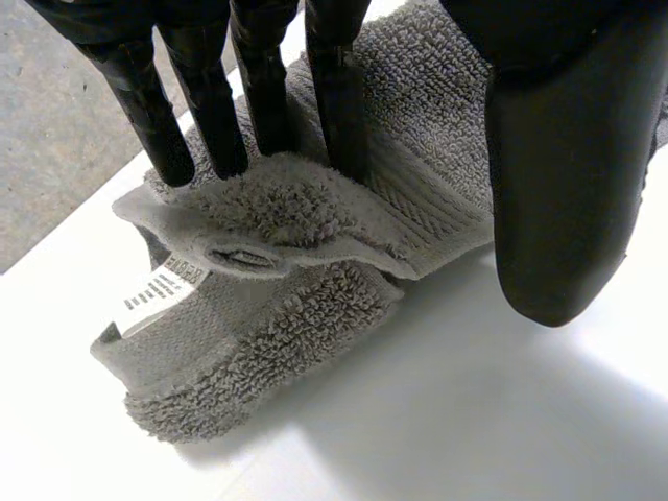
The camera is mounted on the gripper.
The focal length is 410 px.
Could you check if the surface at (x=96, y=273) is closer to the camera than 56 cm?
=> yes
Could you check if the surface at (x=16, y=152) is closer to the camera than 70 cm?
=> yes
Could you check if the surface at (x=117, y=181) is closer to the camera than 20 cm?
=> no
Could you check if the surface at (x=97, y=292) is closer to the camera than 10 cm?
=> no
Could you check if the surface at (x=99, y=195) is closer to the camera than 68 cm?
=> yes
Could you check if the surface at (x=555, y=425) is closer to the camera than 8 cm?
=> no
